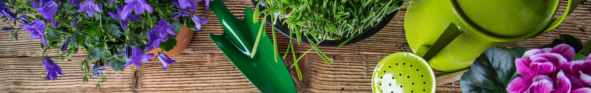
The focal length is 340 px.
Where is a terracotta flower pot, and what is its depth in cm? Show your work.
Location: (180, 43)
Endpoints: (152, 57), (194, 31)
Size in the image = sqrt((194 - 152)^2 + (57 - 31)^2) = 49 px
Real size: about 8.0 cm
Distance from the camera = focal length * real size / size in the image = 340 * 8.0 / 49 = 55.5 cm
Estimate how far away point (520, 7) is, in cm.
36.5
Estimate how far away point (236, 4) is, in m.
0.595
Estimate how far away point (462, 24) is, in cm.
38.2
